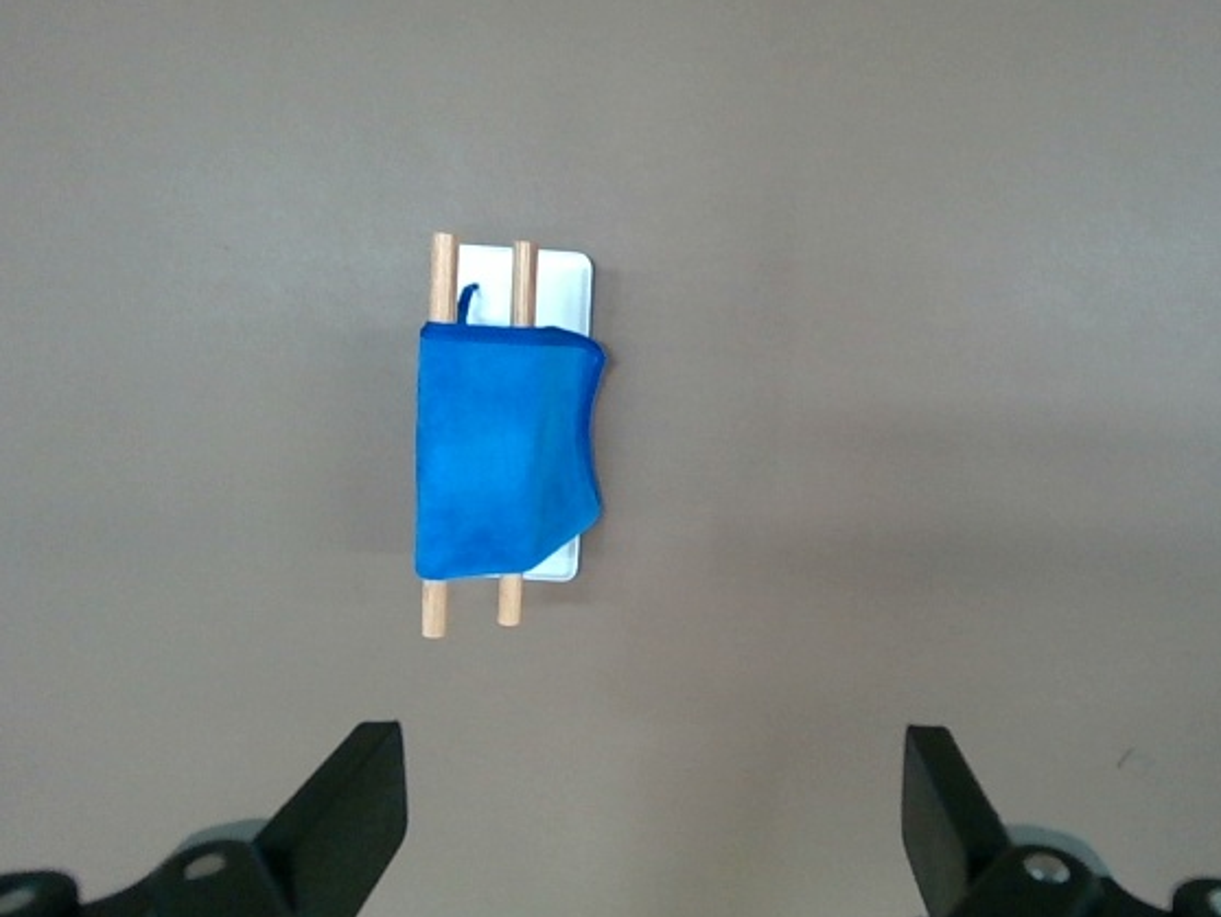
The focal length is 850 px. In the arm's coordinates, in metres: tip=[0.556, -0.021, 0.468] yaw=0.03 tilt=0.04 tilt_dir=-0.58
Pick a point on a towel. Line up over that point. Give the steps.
Towel: at (506, 454)
Where the gripper would land: (675, 470)
Offset right in the image: about -0.102 m
Offset up in the image: about 0.027 m
Image right, in the arm's axes = (cos(yaw), sin(yaw)) = (cos(0.03), sin(0.03)) = (1.000, 0.030)
Image up, in the arm's axes = (-sin(yaw), cos(yaw)) = (-0.030, 1.000)
Move = offset right * image right + offset up * image up = -0.102 * (1.000, 0.030) + 0.027 * (-0.030, 1.000) = (-0.103, 0.024) m
Goal = tip + move = (0.556, -0.021) + (-0.103, 0.024) = (0.453, 0.003) m
Distance to move = sqrt((-0.103)^2 + 0.024^2) = 0.106 m
Lined up already (within 0.02 m)? 0.106 >= 0.02, so no
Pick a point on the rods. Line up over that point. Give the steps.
Rods: at (440, 274)
Where the gripper would land: (675, 470)
Offset right in the image: about -0.129 m
Offset up in the image: about 0.133 m
Image right, in the arm's axes = (cos(yaw), sin(yaw)) = (cos(0.03), sin(0.03)) = (1.000, 0.030)
Image up, in the arm's axes = (-sin(yaw), cos(yaw)) = (-0.030, 1.000)
Move = offset right * image right + offset up * image up = -0.129 * (1.000, 0.030) + 0.133 * (-0.030, 1.000) = (-0.133, 0.129) m
Goal = tip + move = (0.556, -0.021) + (-0.133, 0.129) = (0.423, 0.108) m
Distance to move = sqrt((-0.133)^2 + 0.129^2) = 0.185 m
Lined up already (within 0.02 m)? 0.185 >= 0.02, so no
